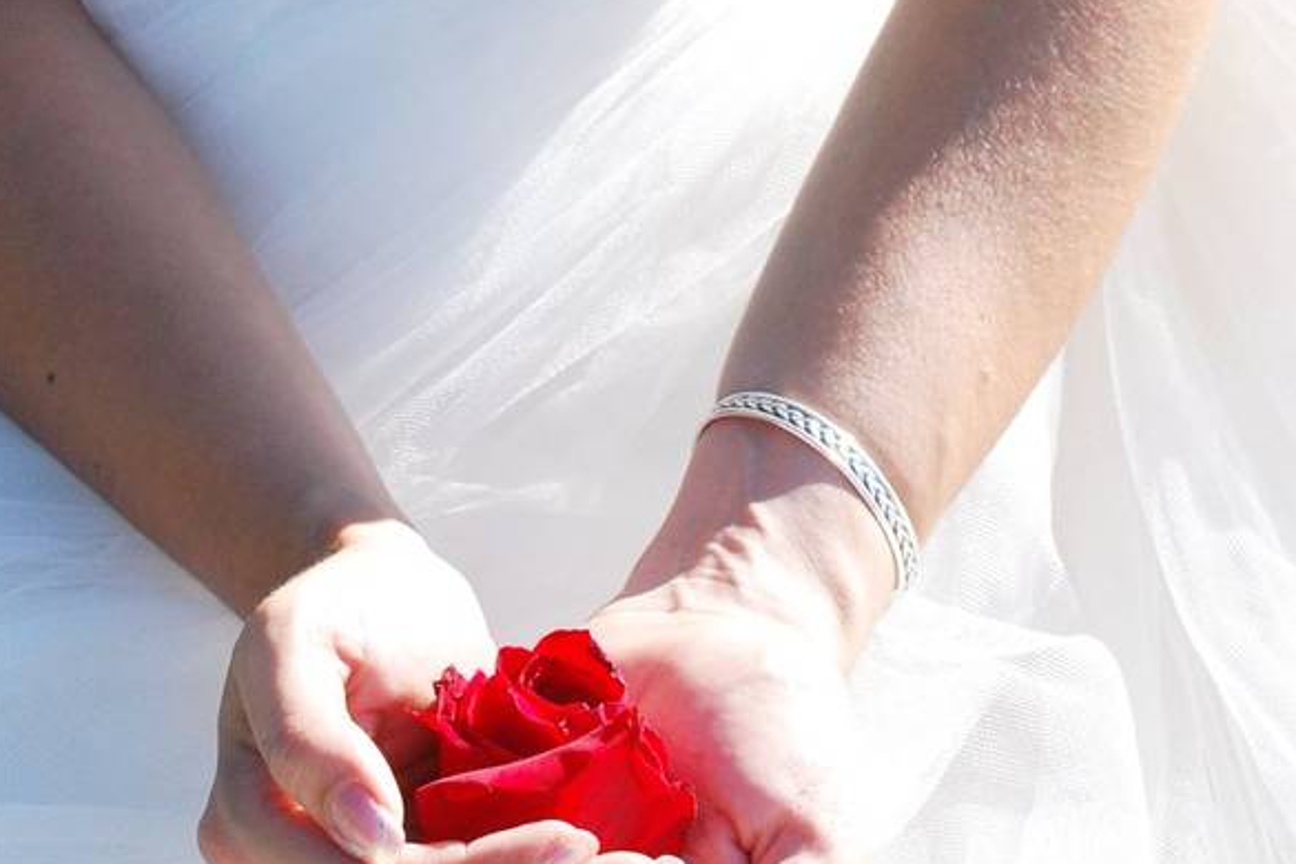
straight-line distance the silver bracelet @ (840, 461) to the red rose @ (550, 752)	15.1 cm
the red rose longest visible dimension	6.0 cm
